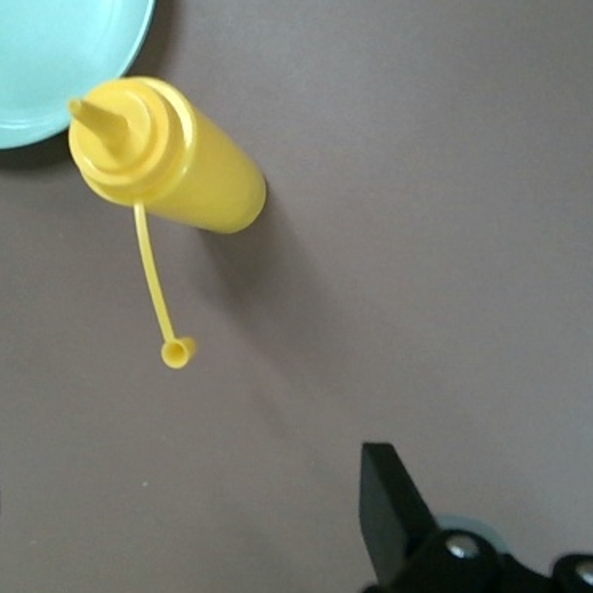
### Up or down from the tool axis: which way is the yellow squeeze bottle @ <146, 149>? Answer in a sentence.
To aim directly at the yellow squeeze bottle @ <146, 149>, the end effector must shift, in its own frame, up.

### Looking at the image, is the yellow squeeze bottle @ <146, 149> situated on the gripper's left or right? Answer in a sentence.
To center on the yellow squeeze bottle @ <146, 149>, the arm must translate left.

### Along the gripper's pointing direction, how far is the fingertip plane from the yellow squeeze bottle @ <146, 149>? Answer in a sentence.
The approach-axis offset between the TCP and the yellow squeeze bottle @ <146, 149> is 5.6 centimetres.

